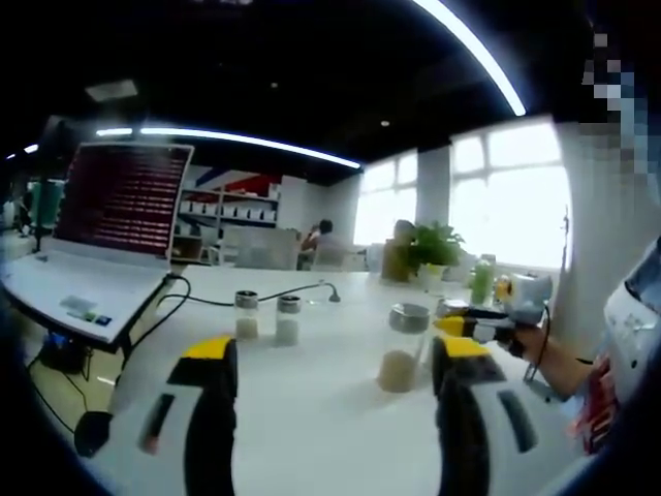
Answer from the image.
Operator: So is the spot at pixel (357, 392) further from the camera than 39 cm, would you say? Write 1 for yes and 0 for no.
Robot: 0
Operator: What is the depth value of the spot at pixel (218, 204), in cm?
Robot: Approximately 448.4 cm.
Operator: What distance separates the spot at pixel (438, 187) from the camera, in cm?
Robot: Its depth is about 284.2 cm.
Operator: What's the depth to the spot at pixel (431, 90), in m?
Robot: The spot at pixel (431, 90) sits about 1.831 m away.
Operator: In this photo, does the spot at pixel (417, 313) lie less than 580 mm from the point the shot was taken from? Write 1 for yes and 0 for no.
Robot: 1
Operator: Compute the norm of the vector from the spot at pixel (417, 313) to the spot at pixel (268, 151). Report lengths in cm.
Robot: The distance is about 524.7 cm.
